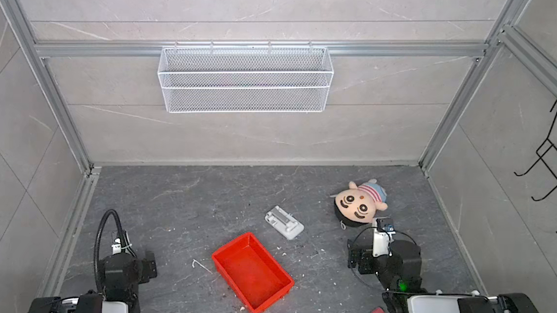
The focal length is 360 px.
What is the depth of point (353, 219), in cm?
102.3
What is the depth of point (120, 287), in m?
0.732
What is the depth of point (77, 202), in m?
1.193
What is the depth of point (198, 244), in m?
1.032
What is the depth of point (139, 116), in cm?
112.4
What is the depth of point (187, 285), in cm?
95.0
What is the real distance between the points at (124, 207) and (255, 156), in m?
0.473
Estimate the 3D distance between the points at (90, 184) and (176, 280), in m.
0.498
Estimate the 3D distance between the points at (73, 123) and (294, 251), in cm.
80.2
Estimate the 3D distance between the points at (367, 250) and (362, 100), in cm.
49.1
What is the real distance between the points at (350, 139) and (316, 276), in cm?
49.6
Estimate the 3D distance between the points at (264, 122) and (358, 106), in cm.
29.6
